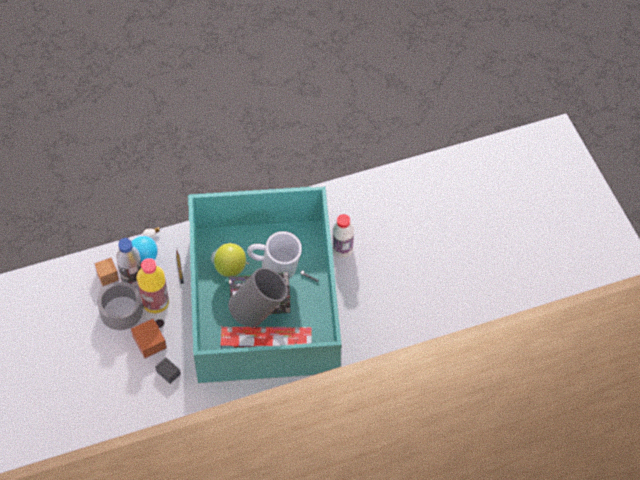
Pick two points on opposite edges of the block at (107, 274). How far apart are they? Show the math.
Actual size ≈ 5.2 cm
Opposite edges: (102, 260), (111, 283)
Size in pixels = √((111 − 102)² + (283 − 260)²) = 25 px
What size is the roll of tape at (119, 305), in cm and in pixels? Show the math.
Actual size ≈ 10.5 cm
Opposite edges: (115, 282), (124, 329)
Size in pixels = √((124 − 115)² + (329 − 282)²) = 48 px
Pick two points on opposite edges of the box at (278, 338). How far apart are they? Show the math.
Actual size ≈ 18.9 cm
Opposite edges: (221, 338), (311, 338)
Size in pixels = 311 − 221 = 90 px
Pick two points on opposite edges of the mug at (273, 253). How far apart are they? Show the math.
Actual size ≈ 8.2 cm
Opposite edges: (268, 267), (283, 232)
Size in pixels = √((283 − 268)² + (267 − 232)²) = 38 px
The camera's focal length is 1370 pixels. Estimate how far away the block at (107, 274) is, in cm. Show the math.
Distance from the camera = focal length × actual size / size in pixels = 1370 × 5.2 / 25 = 285.0 cm
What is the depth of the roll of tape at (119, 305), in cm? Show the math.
Distance from the camera = focal length × actual size / size in pixels = 1370 × 10.5 / 48 = 299.7 cm
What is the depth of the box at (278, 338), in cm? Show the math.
Distance from the camera = focal length × actual size / size in pixels = 1370 × 18.9 / 90 = 287.7 cm
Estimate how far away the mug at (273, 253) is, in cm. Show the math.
Distance from the camera = focal length × actual size / size in pixels = 1370 × 8.2 / 38 = 295.6 cm
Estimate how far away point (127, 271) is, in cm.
292.6
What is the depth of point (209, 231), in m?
3.08
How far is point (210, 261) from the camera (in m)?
3.03
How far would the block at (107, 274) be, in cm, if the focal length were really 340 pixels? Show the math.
Distance from the camera = focal length × actual size / size in pixels = 340 × 5.2 / 25 = 70.7 cm
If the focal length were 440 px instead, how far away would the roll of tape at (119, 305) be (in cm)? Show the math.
Distance from the camera = focal length × actual size / size in pixels = 440 × 10.5 / 48 = 96.2 cm
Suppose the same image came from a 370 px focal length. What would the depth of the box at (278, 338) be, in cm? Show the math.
Distance from the camera = focal length × actual size / size in pixels = 370 × 18.9 / 90 = 77.7 cm
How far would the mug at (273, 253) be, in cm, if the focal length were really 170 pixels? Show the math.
Distance from the camera = focal length × actual size / size in pixels = 170 × 8.2 / 38 = 36.7 cm
